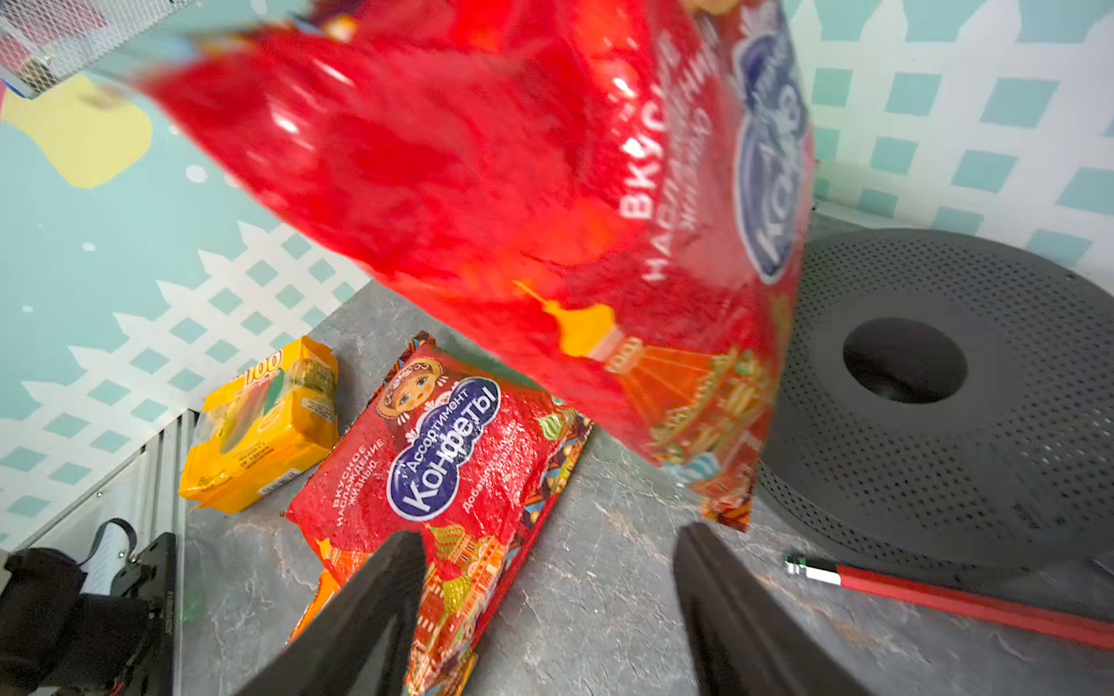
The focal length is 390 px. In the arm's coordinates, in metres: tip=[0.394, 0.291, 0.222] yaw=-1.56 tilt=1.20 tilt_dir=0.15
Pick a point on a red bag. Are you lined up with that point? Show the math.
Red bag: pixel (554, 163)
Where the gripper would land if it went straight down: (662, 647)
Error right in the picture ≈ 0.023 m (as if seen from straight overhead; perspective puts the point's pixel left of the landing spot)
Error up in the picture ≈ 0.050 m
Picture right, in the arm's axes = (cos(yaw), sin(yaw)) = (cos(-1.56), sin(-1.56)) = (0.011, -1.000)
Picture up, in the arm's axes = (-sin(yaw), cos(yaw)) = (1.000, 0.011)
Move = error right · picture right + error up · picture up = 0.023 · (0.011, -1.000) + 0.050 · (1.000, 0.011) = (0.050, -0.022) m
Target = tip + move = (0.394, 0.291) + (0.050, -0.022) = (0.444, 0.269) m
Distance to move = √(0.050² + (-0.022)²) = 0.055 m
Lined up (within 0.02 m)? 0.055 ≥ 0.02, so no
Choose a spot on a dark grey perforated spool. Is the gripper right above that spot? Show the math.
Dark grey perforated spool: pixel (972, 477)
Where the gripper would land if it went straight down: (662, 647)
Error right in the picture ≈ 0.164 m
Error up in the picture ≈ 0.053 m
Picture right, in the arm's axes = (cos(yaw), sin(yaw)) = (cos(-1.56), sin(-1.56)) = (0.011, -1.000)
Picture up, in the arm's axes = (-sin(yaw), cos(yaw)) = (1.000, 0.011)
Move = error right · picture right + error up · picture up = 0.164 · (0.011, -1.000) + 0.053 · (1.000, 0.011) = (0.055, -0.163) m
Target = tip + move = (0.394, 0.291) + (0.055, -0.163) = (0.449, 0.128) m
Distance to move = √(0.055² + (-0.163)²) = 0.172 m
Lined up (within 0.02 m)? 0.172 ≥ 0.02, so no
